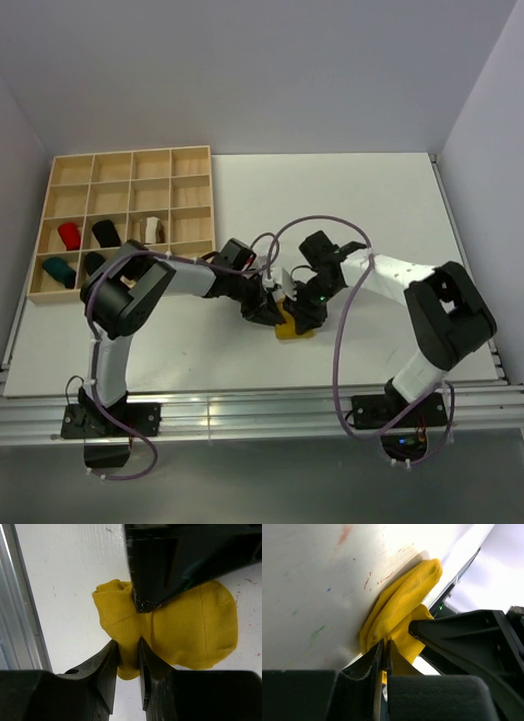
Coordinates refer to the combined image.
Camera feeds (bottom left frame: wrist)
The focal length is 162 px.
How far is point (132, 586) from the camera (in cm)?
10.7
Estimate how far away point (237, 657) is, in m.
0.142
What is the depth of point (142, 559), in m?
0.080
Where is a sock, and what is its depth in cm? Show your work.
Location: (188, 631)
Endpoints: (105, 632), (236, 613)
Apparent size = √((236 - 105)² + (632 - 613)²) = 132 px
True size ≈ 10.6 cm
Distance from the camera = focal length · true size / apparent size = 162 · 10.6 / 132 = 13.0 cm
